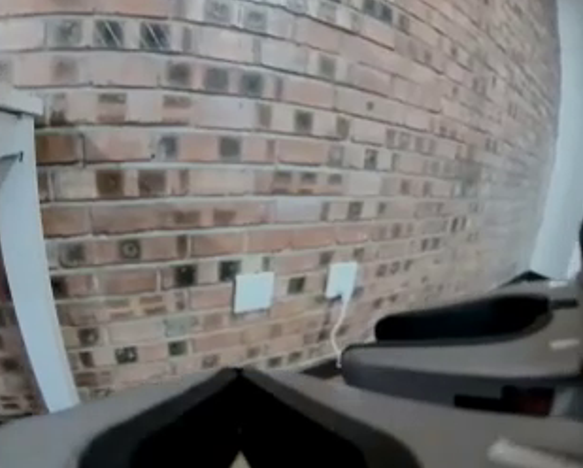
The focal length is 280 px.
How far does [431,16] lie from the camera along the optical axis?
65.4cm

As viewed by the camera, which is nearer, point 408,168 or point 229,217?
point 229,217

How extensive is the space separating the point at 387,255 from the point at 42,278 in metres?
0.802

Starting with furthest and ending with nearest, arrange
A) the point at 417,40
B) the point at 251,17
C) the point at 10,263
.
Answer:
the point at 417,40 → the point at 251,17 → the point at 10,263

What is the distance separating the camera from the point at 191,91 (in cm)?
41.4

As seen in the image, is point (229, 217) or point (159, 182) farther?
point (229, 217)

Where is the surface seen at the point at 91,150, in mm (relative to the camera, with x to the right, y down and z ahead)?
(-302, -133, 354)

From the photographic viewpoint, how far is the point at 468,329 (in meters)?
0.149

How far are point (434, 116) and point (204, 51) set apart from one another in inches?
25.63

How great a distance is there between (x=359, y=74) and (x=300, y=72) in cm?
15.4

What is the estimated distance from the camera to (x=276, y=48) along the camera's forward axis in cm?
46.7

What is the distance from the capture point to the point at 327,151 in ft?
1.945

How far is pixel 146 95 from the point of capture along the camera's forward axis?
0.377 meters

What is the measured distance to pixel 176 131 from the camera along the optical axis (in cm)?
42.0

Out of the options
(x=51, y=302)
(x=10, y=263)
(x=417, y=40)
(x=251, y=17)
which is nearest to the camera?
(x=10, y=263)

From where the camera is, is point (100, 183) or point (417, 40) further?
point (417, 40)

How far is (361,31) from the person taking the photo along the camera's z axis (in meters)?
0.552

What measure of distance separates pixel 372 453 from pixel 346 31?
680mm

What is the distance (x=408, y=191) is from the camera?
0.778 m

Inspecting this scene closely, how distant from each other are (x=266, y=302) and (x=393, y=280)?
0.434 meters

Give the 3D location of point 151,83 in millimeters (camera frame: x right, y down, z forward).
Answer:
(-210, -241, 376)

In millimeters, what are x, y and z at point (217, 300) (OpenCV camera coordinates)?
(-147, 139, 559)

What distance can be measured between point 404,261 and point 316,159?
0.471 meters
